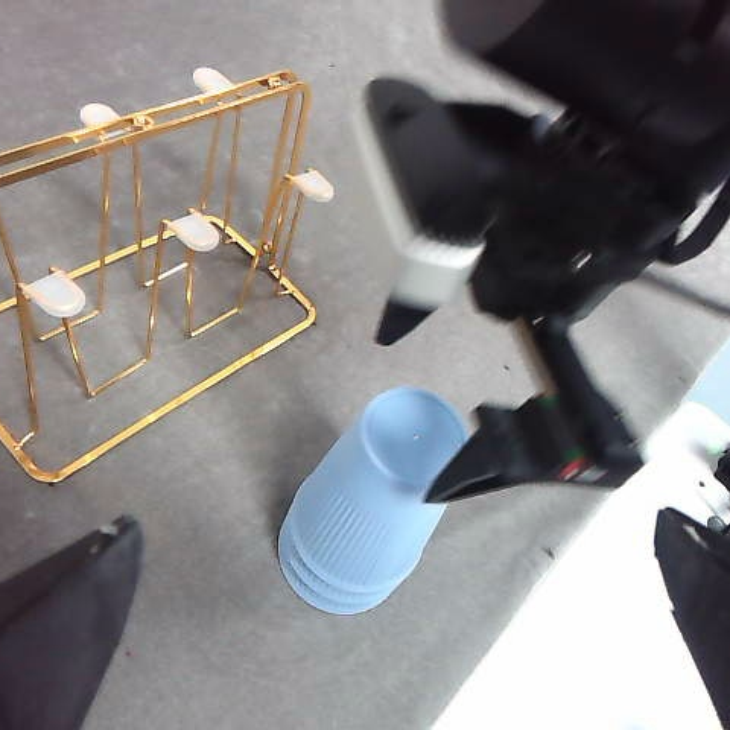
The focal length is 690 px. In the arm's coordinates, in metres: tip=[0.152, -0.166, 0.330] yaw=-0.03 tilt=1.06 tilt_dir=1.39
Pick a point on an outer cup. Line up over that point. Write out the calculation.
Outer cup: pixel (361, 523)
Spot straight below the gripper: below the picture
Error right in the picture ≈ 0.034 m
Error up in the picture ≈ 0.104 m
Picture right, in the arm's axes = (cos(yaw), sin(yaw)) = (cos(-0.03), sin(-0.03)) = (1.000, -0.030)
Picture up, in the arm's axes = (-sin(yaw), cos(yaw)) = (0.030, 1.000)
Move = error right × picture right + error up × picture up = 0.034 × (1.000, -0.030) + 0.104 × (0.030, 1.000) = (0.037, 0.103) m
Target = tip + move = (0.152, -0.166) + (0.037, 0.103) = (0.189, -0.063) m
Length of the move = √(0.037² + 0.103²) = 0.109 m
Lined up before the move (within 0.02 m)? 0.109 ≥ 0.02, so no
